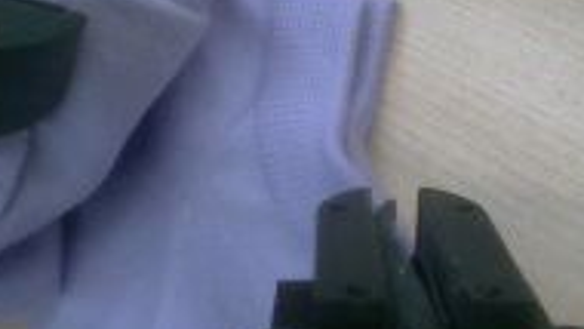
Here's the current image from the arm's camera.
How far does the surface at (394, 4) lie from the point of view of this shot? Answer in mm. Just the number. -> 131
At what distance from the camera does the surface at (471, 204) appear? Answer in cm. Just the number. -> 8.8
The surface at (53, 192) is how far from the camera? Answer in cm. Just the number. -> 12.5
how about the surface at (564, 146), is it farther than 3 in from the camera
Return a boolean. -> true
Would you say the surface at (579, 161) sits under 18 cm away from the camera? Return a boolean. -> true
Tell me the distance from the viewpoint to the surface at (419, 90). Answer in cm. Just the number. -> 12.4
